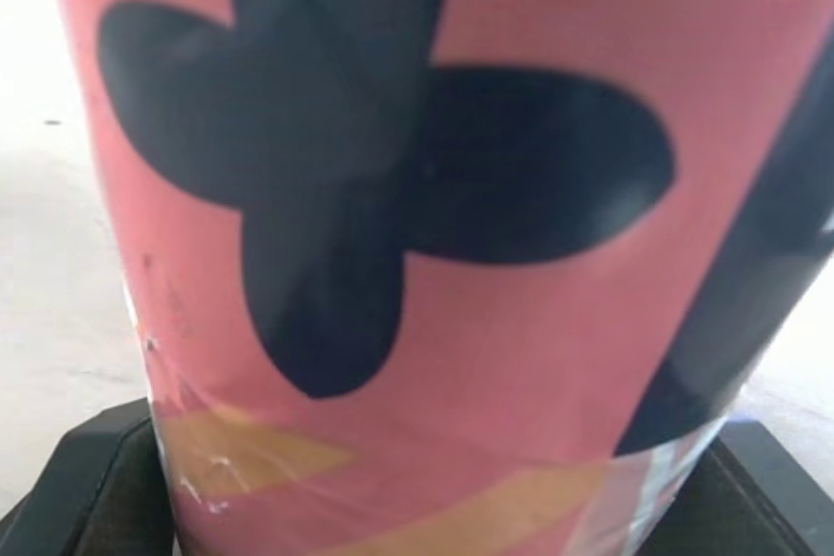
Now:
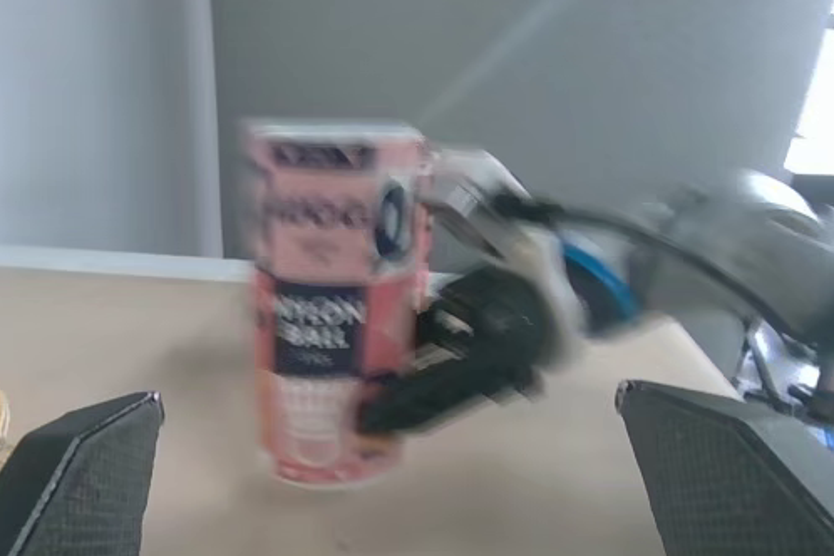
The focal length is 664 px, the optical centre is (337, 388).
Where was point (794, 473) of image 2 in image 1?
on the gripper
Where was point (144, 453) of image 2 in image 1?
on the gripper
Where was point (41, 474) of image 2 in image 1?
on the gripper
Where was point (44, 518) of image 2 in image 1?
on the gripper
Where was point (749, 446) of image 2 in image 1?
on the gripper
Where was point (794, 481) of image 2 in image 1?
on the gripper
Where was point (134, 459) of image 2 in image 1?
on the gripper
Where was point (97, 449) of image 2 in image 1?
on the gripper
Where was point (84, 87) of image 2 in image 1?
out of view
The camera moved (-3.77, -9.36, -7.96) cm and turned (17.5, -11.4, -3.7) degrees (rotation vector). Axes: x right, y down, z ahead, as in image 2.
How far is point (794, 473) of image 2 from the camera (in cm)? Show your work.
Same point in image 1: it moves with the camera, so can't triangulate
Depth by eye ~ 6.6 cm
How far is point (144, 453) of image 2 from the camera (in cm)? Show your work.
Same point in image 1: it moves with the camera, so can't triangulate
Depth by eye ~ 9.1 cm
